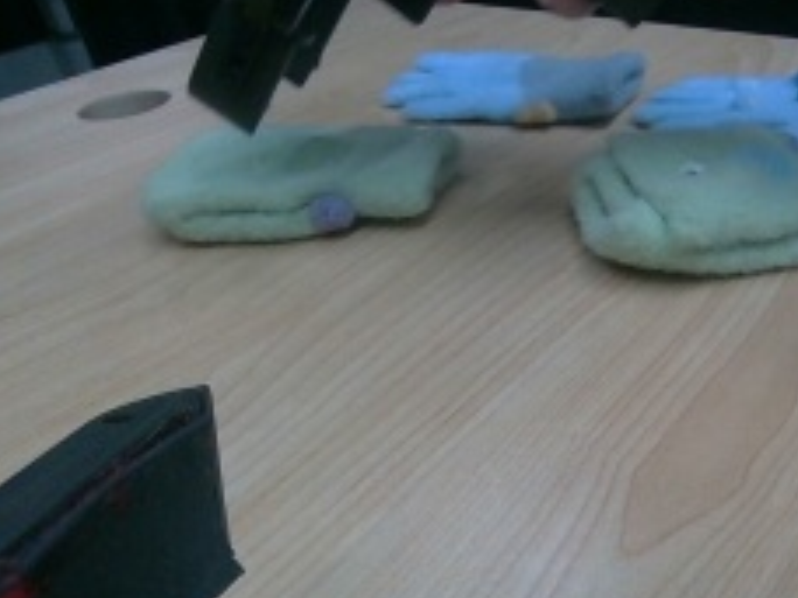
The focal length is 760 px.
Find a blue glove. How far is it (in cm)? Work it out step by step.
Location: (505, 89)
Opposite edges: (390, 89), (638, 89)
Size in the image = 638 - 390 = 248 px
Physical size ≈ 12.6 cm
Depth = focal length * physical size / size in the image = 760 * 12.6 / 248 = 38.6 cm
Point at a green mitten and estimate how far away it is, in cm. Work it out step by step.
Location: (285, 183)
Opposite edges: (144, 190), (451, 174)
Size in the image = sqrt((451 - 144)^2 + (190 - 174)^2) = 307 px
Physical size ≈ 11.1 cm
Depth = focal length * physical size / size in the image = 760 * 11.1 / 307 = 27.5 cm
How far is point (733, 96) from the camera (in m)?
0.336
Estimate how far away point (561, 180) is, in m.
0.307
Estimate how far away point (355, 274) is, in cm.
25.8
